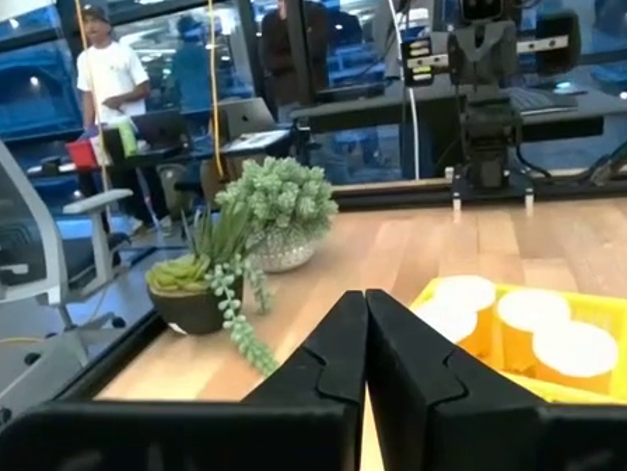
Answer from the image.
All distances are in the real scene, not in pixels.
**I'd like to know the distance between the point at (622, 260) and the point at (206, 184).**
around 2.42 m

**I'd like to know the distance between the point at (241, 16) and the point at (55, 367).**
around 2.46 m

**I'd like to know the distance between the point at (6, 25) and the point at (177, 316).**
around 4.02 m

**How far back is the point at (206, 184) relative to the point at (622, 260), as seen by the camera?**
around 2.20 m

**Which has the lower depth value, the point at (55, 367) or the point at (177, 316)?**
the point at (177, 316)

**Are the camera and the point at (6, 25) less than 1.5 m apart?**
no

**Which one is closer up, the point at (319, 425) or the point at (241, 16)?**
the point at (319, 425)

